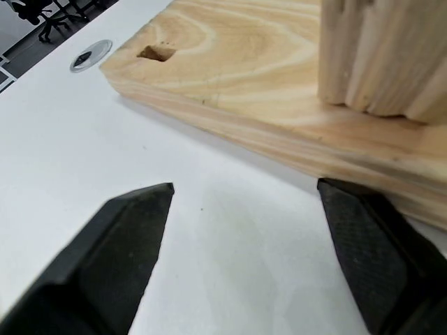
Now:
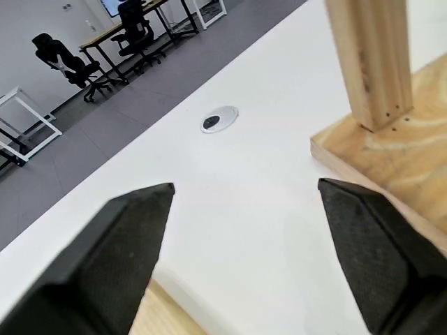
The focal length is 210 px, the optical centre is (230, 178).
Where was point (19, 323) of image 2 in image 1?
on the gripper
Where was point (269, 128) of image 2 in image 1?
hidden
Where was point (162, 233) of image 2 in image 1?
on the gripper
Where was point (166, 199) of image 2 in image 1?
on the gripper
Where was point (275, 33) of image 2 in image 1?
out of view
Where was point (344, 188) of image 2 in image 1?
on the gripper
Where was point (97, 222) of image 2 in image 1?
on the gripper
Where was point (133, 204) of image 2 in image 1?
on the gripper
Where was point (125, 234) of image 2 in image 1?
on the gripper
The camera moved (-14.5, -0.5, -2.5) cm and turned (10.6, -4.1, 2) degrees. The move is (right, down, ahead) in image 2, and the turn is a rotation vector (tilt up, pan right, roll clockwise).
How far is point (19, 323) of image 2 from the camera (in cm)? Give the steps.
Same point in image 1: it moves with the camera, so can't triangulate
Depth ≈ 4.0 cm
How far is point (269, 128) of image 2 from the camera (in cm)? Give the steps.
Same point in image 1: hidden, so can't triangulate
Depth ≈ 28.3 cm
